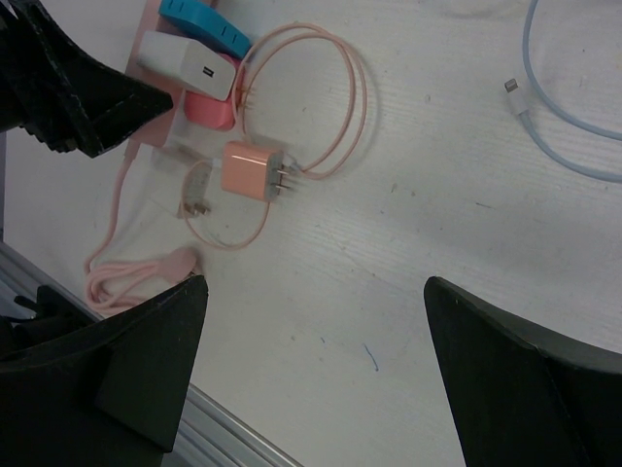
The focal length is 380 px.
Compared with the spot now at the image centre, does the blue socket block at pixel 192,17 slip out of the picture later or earlier when the camera turns right? earlier
To reach the white adapter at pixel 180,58 from the image centre, should the gripper move towards or away from the image's left edge? towards
If a printed copy of the photo were rotated by 180 degrees twice, where would the blue socket block at pixel 192,17 be, right or left? left
Would taping a card over the right half of the image leave the white adapter mostly uncovered? yes
